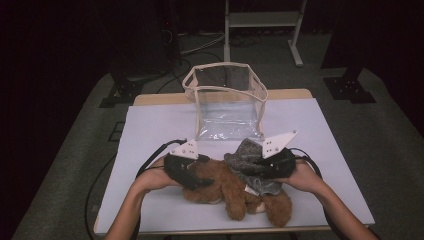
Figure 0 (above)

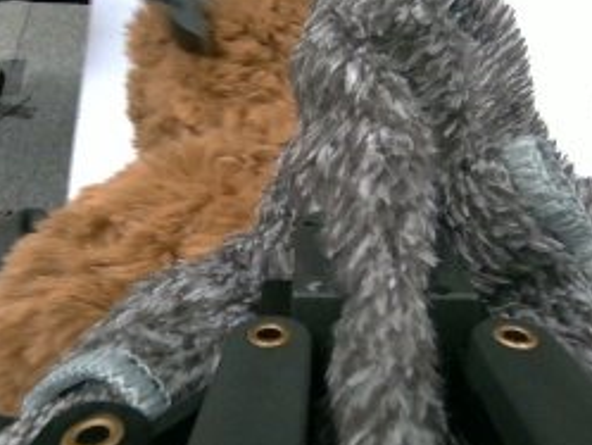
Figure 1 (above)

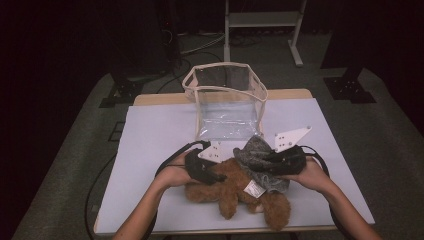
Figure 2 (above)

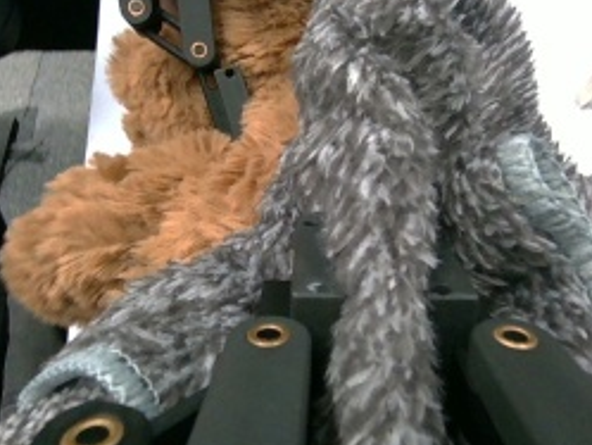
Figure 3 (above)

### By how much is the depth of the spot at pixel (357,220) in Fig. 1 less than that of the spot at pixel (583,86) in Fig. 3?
0.227 m.

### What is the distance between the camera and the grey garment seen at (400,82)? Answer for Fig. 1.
0.091 m.

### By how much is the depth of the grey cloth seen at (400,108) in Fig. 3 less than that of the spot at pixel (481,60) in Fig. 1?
0.034 m.

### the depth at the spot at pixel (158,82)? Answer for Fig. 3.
0.208 m.

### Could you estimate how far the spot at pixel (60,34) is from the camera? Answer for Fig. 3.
1.223 m.

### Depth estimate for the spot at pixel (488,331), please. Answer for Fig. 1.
0.072 m.

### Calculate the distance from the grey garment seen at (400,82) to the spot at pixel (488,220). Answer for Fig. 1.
0.033 m.

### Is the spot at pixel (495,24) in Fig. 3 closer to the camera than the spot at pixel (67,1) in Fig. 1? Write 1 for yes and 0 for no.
1

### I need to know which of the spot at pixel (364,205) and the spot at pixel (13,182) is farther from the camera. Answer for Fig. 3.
The spot at pixel (13,182).

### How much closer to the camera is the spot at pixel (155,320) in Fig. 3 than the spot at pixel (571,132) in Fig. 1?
0.190 m.

